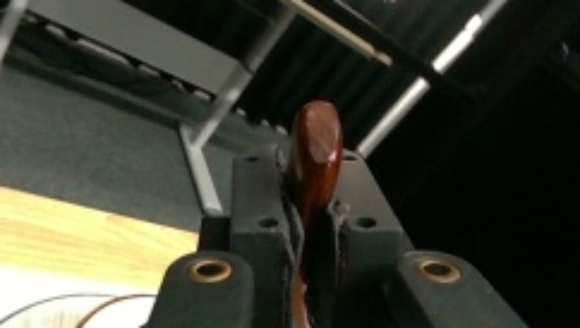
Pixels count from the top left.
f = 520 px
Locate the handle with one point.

<312, 152>

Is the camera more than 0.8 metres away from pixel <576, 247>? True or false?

true

